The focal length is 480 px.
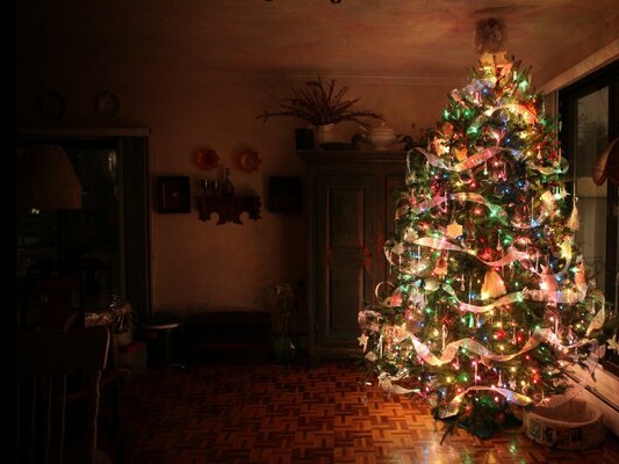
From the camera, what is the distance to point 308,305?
4.18 m

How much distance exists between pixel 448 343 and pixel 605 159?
1.26 meters

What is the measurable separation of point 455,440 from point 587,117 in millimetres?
2516

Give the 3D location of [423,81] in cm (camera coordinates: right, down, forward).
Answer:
(109, -144, 457)

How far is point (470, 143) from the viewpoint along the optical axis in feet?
8.92

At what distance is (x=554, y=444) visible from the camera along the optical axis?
270cm

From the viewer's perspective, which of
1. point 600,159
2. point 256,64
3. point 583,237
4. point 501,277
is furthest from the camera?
point 256,64

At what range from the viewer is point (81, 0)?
2.95 metres

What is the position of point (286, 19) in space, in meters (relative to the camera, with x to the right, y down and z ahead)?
(-0.15, -1.41, 3.18)

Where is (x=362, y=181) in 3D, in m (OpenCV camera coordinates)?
(0.46, -0.44, 4.12)

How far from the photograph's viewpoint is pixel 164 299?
4.65 meters

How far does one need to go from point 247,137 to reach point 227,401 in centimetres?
241

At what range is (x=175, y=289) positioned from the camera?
4648 mm

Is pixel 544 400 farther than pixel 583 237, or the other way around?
pixel 583 237

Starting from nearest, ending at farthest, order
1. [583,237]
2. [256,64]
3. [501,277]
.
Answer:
[501,277] < [583,237] < [256,64]

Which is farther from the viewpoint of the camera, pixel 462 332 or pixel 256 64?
pixel 256 64

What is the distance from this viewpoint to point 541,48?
3.72 metres

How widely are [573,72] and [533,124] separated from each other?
3.77 ft

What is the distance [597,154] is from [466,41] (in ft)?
4.16

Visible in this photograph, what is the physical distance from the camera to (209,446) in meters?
2.79

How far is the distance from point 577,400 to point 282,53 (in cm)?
331

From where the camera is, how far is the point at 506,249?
8.78ft

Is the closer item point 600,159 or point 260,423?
point 600,159
